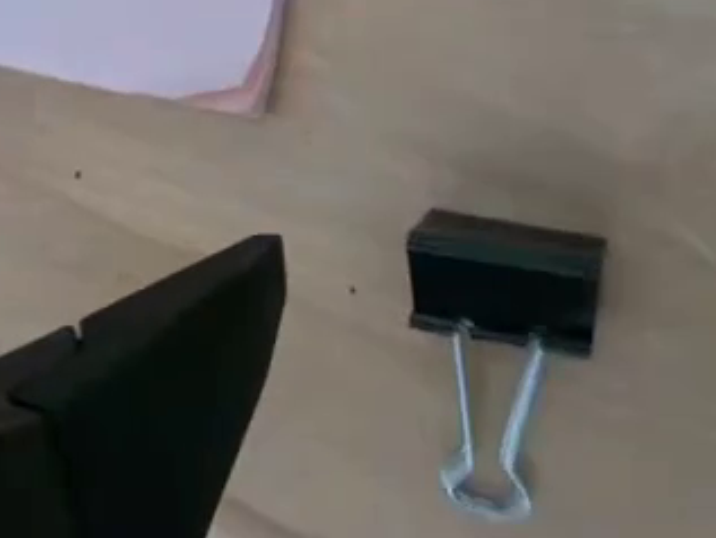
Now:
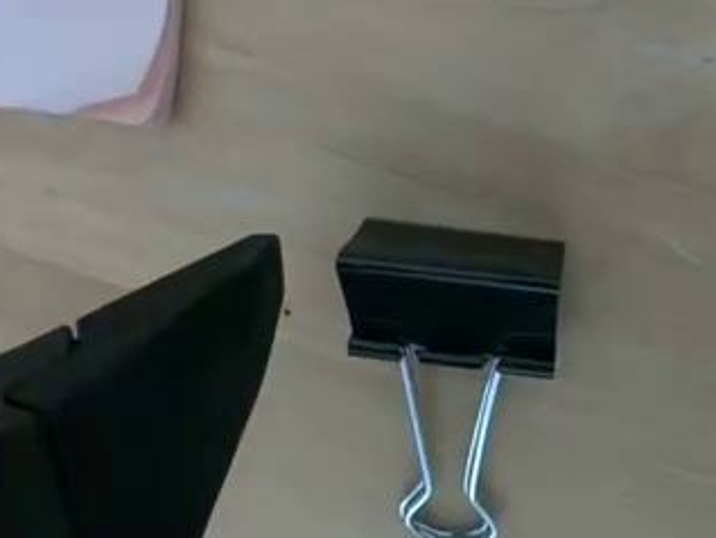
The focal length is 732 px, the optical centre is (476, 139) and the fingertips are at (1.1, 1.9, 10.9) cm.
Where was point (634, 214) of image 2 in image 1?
[670, 218]
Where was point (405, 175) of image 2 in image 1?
[469, 173]
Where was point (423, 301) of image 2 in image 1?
[479, 282]
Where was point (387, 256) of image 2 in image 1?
[449, 241]
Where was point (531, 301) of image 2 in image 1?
[575, 287]
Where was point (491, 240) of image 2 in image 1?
[540, 233]
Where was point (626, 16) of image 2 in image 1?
[674, 43]
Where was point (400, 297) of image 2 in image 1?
[459, 277]
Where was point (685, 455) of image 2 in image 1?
[709, 438]
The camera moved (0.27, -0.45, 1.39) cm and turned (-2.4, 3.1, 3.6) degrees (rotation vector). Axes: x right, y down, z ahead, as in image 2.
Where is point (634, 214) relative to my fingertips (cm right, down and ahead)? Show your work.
Match in image 1: (670, 218)
Lens distortion: small
Without the rotation = (670, 218) rotated by (2.4, -3.1, -3.6) degrees = (631, 175)
Disparity in y = 175 − 214 = -39 px
Pixels from centre = 175 − 139 = 36 px
Depth = (focal length × move down − pixels from centre × move ahead) ÷ disparity = (732 × (-0.45) − 36 × 1.39) ÷ (-39) = (-329.4 − 50.04) ÷ (-39) = -379.44 ÷ (-39) = 9.7 cm
Right of the camera = (x − centre x) × depth ÷ focal length = (634 − 476) × 9.7 ÷ 732 = 2.1 cm
Down from the camera = (y − centre y) × depth ÷ focal length = (214 − 139) × 9.7 ÷ 732 = 1.0 cm
From the fingertips = (right, down, depth) − fingertips = (2.1, 1.0, 9.7) − (1.1, 1.9, 10.9) = (1.0, -0.9, -1.2) cm
Between the fingers? maybe
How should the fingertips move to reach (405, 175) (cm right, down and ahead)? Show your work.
Match in image 1: (469, 173)
Lens distortion: small
Without the rotation = (469, 173) rotated by (2.4, -3.1, -3.6) degrees = (431, 144)
Disparity in y = 144 − 175 = -31 px
Pixels from centre = 144 − 139 = 5 px
Depth = (focal length × move down − pixels from centre × move ahead) ÷ disparity = (732 × (-0.45) − 5 × 1.39) ÷ (-31) = (-329.4 − 6.95) ÷ (-31) = -336.35 ÷ (-31) = 10.9 cm
Right of the camera = (x − centre x) × depth ÷ focal length = (405 − 476) × 10.9 ÷ 732 = -1.1 cm
Down from the camera = (y − centre y) × depth ÷ focal length = (175 − 139) × 10.9 ÷ 732 = 0.5 cm
From the fingertips = (right, down, depth) − fingertips = (-1.1, 0.5, 10.9) − (1.1, 1.9, 10.9) = (-2.2, -1.4, 0.0) cm
Between the fingers? maybe
